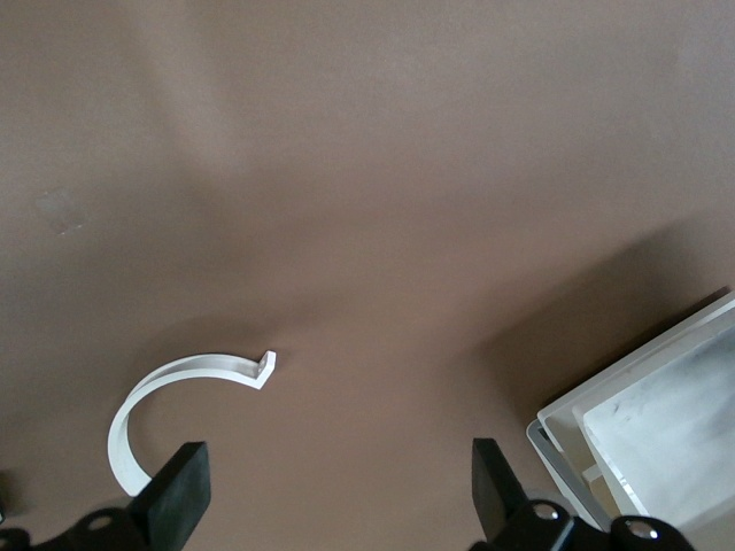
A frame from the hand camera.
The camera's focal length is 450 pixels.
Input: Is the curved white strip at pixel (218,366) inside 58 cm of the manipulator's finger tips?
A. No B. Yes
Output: B.
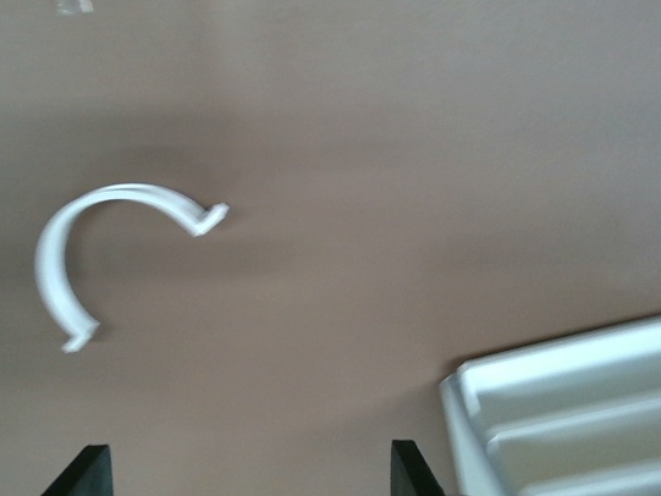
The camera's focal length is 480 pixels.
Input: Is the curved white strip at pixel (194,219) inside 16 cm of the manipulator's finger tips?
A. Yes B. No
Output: B.
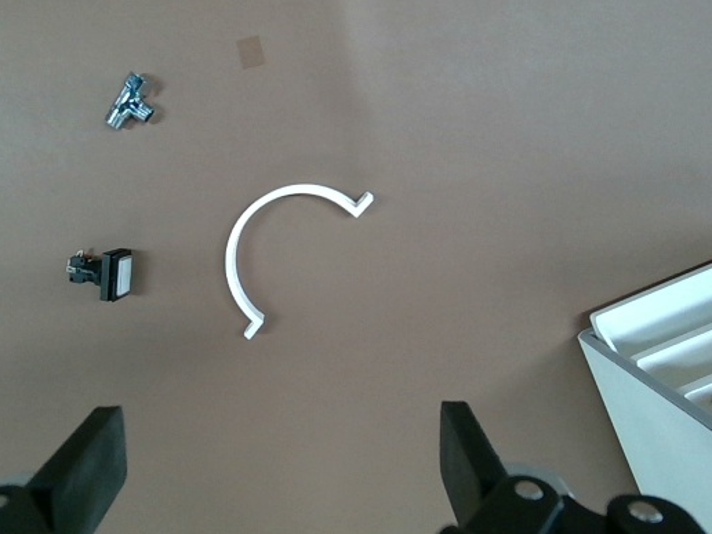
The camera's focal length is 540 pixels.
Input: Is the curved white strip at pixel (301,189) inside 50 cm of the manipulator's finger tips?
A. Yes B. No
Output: A.
